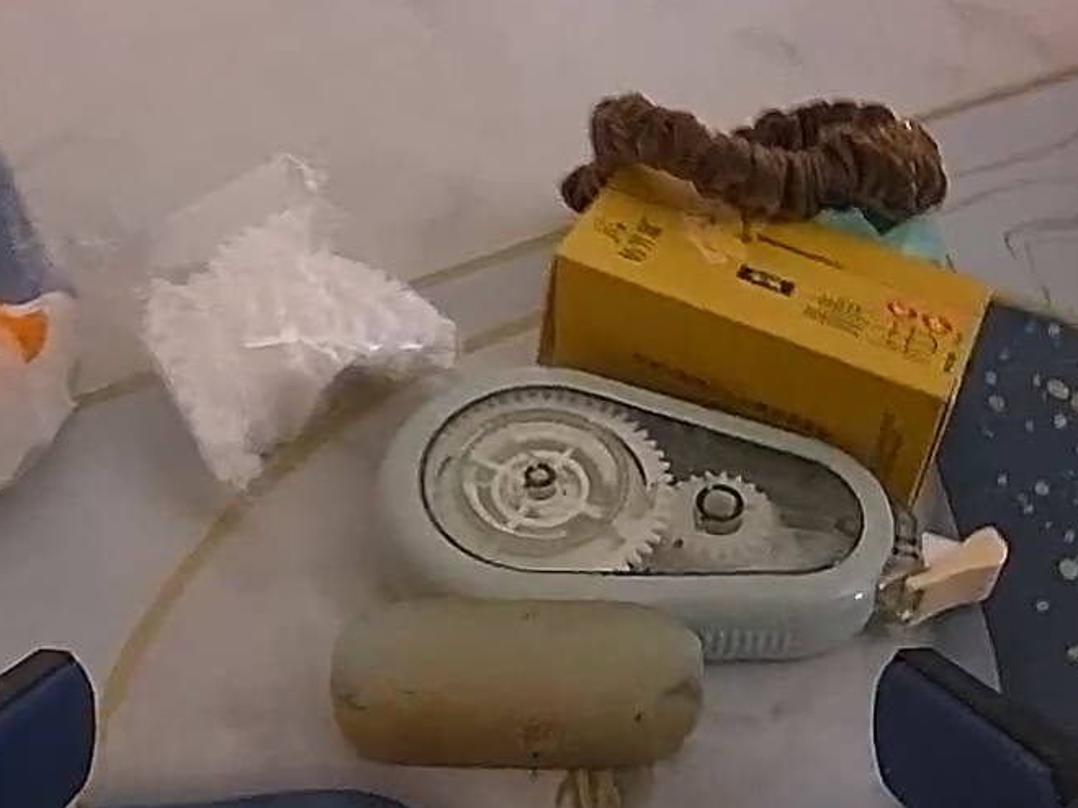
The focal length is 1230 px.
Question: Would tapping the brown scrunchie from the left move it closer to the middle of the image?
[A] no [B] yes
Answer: [A]

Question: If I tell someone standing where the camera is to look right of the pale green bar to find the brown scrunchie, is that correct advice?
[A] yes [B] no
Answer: [A]

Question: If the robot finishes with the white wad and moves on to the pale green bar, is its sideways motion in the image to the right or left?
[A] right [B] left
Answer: [A]

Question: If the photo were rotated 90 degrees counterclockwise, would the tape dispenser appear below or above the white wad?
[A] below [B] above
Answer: [B]

